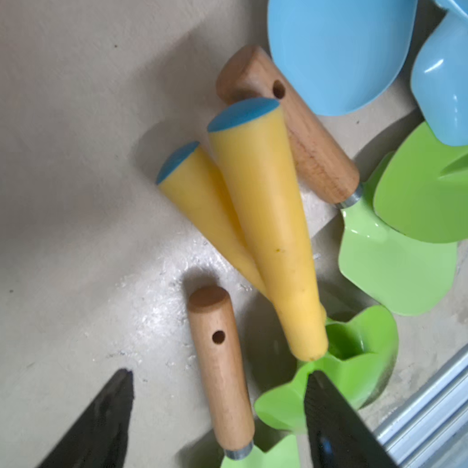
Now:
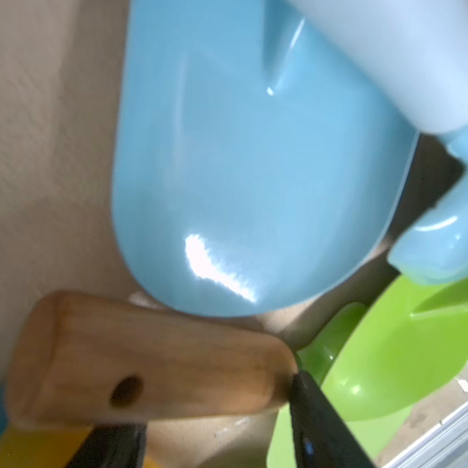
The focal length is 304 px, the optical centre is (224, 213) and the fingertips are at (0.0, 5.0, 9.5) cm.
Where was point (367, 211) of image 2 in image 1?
[387, 51]
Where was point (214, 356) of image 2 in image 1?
[312, 142]
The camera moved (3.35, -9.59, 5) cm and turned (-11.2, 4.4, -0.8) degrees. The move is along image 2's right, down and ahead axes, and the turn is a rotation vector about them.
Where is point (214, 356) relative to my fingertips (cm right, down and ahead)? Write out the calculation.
Same point in image 1: (312, 142)
Lens distortion: small
Corrected for the turn = (312, 142) rotated by (11.2, -4.4, 0.8) degrees = (294, 79)
Disparity in y = 79 - 356 = -277 px
Pixels from centre = 79 - 213 = -134 px
Depth = (focal length * move down - pixels from centre * move ahead) / disparity = (304 * (-9.59) - (-134) * 5) / (-277) = (-2915.36 - (-670)) / (-277) = -2245.36 / (-277) = 8.1 cm
Right of the camera: about -0.3 cm
Down from the camera: about 3.6 cm
From the fingertips = (right, down, depth) - fingertips = (-0.3, 3.6, 8.1) - (0.0, 5.0, 9.5) = (-0.3, -1.4, -1.4) cm
Between the fingers? no
